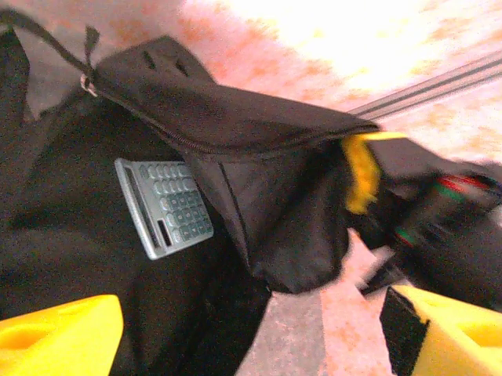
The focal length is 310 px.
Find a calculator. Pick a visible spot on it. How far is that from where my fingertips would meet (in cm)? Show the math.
Where the fingertips would meet: pixel (251, 302), depth ≈ 9.4 cm
Calculator: pixel (166, 207), depth ≈ 35.1 cm
Forward = object depth - fingertip depth = 35.1 - 9.4 = 25.7 cm
Right of the fingertips ≈ -9.3 cm
Down from the fingertips ≈ -1.4 cm
Distance = √(forward² + right² + down²) = √(25.7² + (-9.3)² + (-1.4)²) = 27.4 cm
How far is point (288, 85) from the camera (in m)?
0.597
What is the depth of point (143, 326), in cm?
30.6
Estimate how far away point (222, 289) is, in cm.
38.2
